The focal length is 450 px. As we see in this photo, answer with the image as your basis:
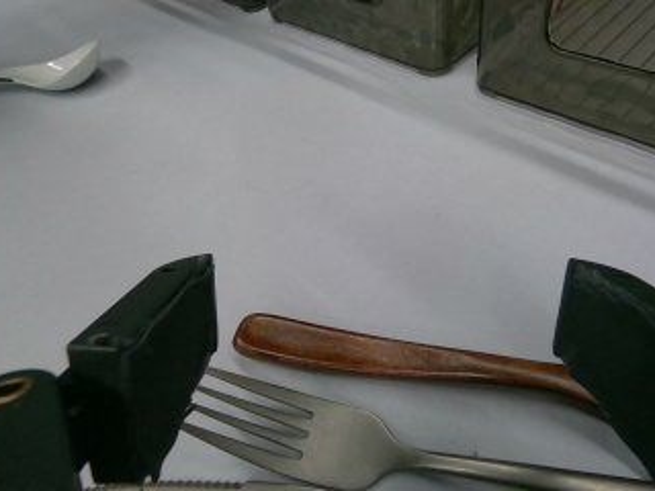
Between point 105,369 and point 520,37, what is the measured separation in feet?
0.639

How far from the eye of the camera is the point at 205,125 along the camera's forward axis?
0.249 m

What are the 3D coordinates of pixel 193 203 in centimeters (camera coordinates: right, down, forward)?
(-6.2, -2.0, 21.0)

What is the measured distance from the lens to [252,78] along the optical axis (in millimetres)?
269

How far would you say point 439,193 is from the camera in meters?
0.183

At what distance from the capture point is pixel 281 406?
141 millimetres

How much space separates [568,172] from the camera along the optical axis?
0.175 m

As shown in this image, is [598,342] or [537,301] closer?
[598,342]

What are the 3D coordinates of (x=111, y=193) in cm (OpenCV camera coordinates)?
(-10.9, -2.6, 22.8)

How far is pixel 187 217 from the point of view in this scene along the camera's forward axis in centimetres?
20.5

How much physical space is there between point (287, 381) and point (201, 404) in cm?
2.9

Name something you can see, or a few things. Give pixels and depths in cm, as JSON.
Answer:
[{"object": "fork", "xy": [338, 438], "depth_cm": 12.9}, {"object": "wooden spoon", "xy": [400, 359], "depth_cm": 13.7}]

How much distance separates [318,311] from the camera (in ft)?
0.524

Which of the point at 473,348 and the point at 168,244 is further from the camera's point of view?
the point at 168,244

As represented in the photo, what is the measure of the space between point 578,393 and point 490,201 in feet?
0.260

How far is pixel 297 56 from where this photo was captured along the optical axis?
27.4 centimetres

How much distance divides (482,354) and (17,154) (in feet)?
0.935
